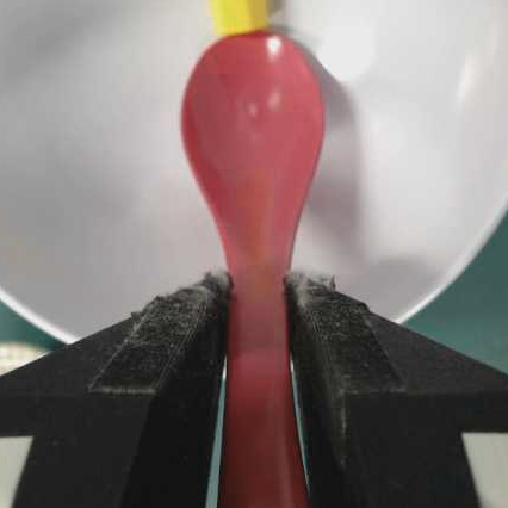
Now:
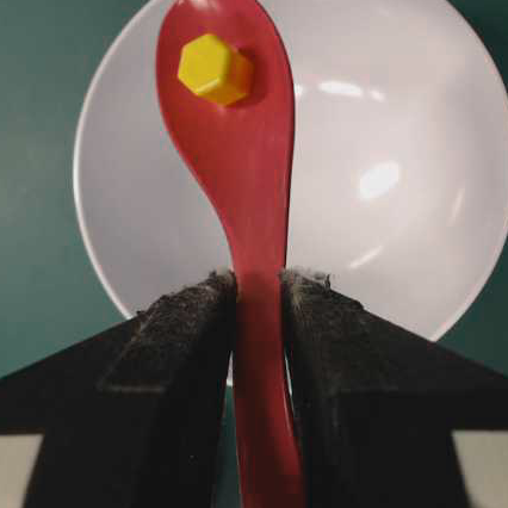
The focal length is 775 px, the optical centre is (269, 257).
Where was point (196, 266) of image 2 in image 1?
[84, 164]
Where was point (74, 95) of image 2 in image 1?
out of view
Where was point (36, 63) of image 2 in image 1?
out of view
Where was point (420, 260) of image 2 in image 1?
[409, 158]
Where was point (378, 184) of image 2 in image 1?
[349, 30]
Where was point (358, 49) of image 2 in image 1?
out of view
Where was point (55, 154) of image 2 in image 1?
out of view
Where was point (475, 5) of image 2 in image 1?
out of view
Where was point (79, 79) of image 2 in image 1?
out of view
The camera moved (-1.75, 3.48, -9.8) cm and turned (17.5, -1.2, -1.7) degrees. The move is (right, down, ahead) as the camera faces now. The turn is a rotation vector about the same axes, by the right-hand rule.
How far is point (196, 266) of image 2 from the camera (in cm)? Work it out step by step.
Match in image 1: (84, 164)
Lens distortion: small
Corrected for the turn = (84, 164) rotated by (-17.5, 1.2, 1.7) degrees = (99, 397)
Disparity in y = 397 - 266 = 131 px
Pixels from centre = 397 - 257 = 140 px
Depth = (focal length * move down - pixels from centre * move ahead) / disparity = (775 * 3.48 - 140 * (-9.8)) / 131 = (2697 - (-1372)) / 131 = 4069 / 131 = 31.1 cm
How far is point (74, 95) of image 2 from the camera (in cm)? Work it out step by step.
Match in image 1: out of view, so can't triangulate
Depth by eye ~ 35.5 cm
